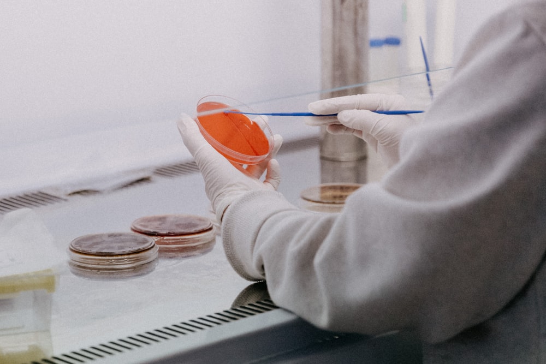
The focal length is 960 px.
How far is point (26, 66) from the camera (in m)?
1.27
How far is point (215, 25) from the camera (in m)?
1.37
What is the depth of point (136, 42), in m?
1.33
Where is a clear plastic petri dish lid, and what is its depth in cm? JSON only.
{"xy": [112, 255], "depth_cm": 99.2}
